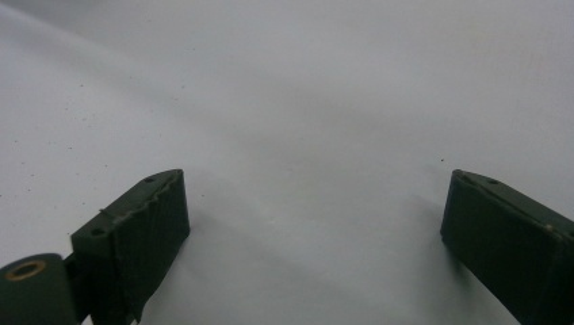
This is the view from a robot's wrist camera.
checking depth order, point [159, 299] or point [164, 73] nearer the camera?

point [159, 299]

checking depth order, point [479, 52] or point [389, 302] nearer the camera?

point [389, 302]

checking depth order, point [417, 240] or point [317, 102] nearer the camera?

point [417, 240]

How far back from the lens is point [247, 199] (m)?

about 0.110 meters

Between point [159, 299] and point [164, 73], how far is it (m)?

about 0.098 meters

